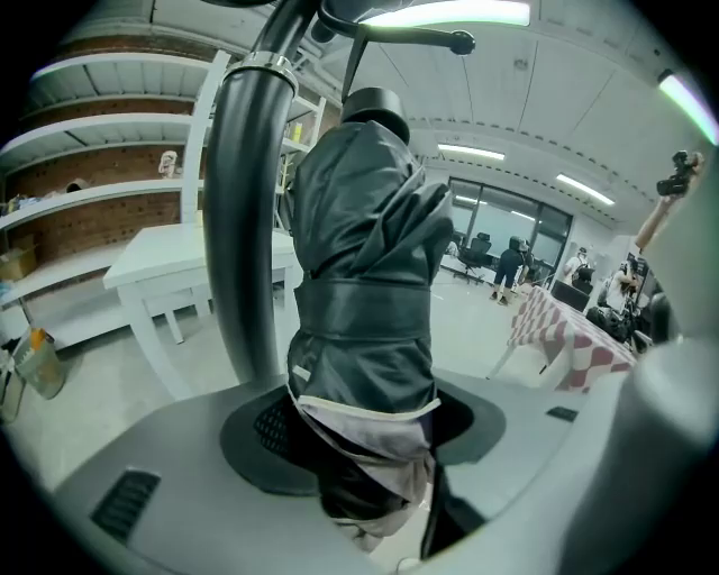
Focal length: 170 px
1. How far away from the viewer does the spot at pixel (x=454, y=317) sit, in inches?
That's 74.4 in.
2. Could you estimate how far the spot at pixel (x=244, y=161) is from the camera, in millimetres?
72 mm, roughly.
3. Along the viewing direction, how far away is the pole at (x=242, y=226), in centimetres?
Close to 8.8 cm.
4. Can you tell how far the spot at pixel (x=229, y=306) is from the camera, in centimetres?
About 10.3 cm from the camera.
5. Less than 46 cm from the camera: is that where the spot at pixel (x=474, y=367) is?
No
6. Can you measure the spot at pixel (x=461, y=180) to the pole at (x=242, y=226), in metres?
Close to 5.184 m.
